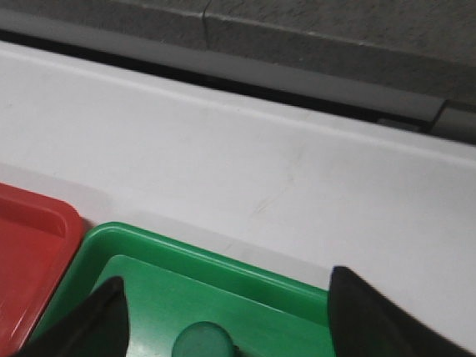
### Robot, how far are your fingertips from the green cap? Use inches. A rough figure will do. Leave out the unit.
6

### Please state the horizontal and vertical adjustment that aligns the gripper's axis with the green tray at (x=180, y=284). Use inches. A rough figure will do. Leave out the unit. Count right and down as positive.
(-2, 5)

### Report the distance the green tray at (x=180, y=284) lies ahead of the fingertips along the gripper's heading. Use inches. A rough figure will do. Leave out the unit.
8

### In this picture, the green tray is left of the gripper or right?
left

